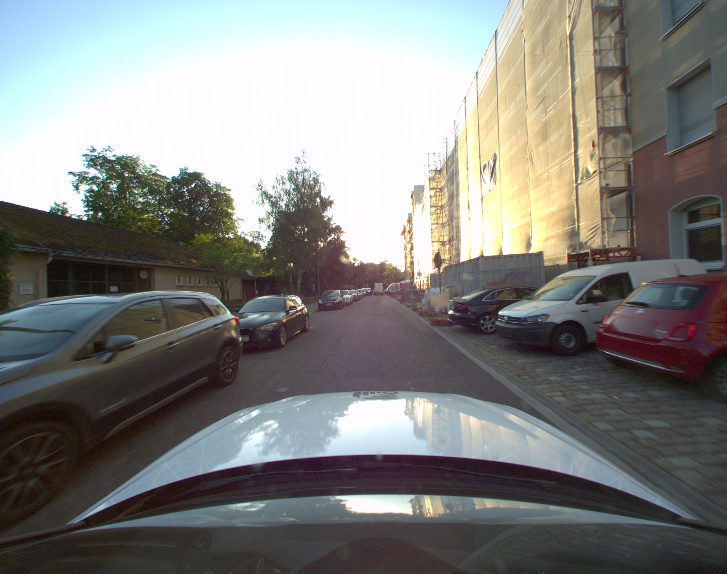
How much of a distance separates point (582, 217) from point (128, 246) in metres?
25.4

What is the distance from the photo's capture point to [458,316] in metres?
8.55

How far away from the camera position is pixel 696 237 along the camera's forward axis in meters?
7.90

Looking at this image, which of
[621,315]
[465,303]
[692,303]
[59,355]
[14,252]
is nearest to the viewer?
[59,355]

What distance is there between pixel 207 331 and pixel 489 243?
17.8 metres

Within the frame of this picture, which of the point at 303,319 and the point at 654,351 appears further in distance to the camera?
the point at 303,319

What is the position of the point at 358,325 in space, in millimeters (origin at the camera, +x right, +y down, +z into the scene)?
(-193, 1521, 11264)

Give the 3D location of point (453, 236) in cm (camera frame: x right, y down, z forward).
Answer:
(881, -487, 2695)

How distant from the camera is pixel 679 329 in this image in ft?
11.3

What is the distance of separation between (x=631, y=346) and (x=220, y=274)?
2485 cm

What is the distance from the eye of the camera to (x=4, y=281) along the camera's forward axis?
9.05 m

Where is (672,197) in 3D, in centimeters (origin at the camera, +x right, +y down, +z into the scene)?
(934, -268, 812)

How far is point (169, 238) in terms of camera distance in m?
28.6

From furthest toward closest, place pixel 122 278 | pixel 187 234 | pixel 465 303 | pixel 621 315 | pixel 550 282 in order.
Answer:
1. pixel 187 234
2. pixel 122 278
3. pixel 465 303
4. pixel 550 282
5. pixel 621 315

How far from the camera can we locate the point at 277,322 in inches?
292

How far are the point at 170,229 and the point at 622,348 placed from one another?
35931mm

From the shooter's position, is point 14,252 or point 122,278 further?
point 122,278

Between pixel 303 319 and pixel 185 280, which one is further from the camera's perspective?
pixel 185 280

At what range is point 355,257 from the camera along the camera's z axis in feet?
241

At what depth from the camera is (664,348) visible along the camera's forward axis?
11.2 feet

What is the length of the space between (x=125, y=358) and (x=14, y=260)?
10849 millimetres

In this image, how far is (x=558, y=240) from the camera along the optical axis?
1330 centimetres

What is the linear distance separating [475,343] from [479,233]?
48.3 feet
